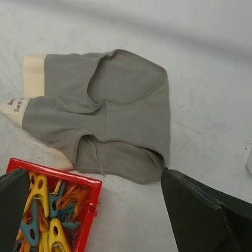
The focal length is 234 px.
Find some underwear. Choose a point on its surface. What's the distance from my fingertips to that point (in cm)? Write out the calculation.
Where the fingertips would meet: at (90, 171), depth ≈ 14.9 cm
Underwear: at (114, 112), depth ≈ 38.0 cm
Ahead = object depth − fingertip depth = 38.0 − 14.9 = 23.1 cm
Right of the fingertips ≈ 3.4 cm
Down from the fingertips ≈ -6.5 cm
Distance = √(ahead² + right² + down²) = √(23.1² + 3.4² + (-6.5)²) = 24.2 cm
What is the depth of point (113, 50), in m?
0.39
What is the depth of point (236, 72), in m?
0.39
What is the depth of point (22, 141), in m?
0.38
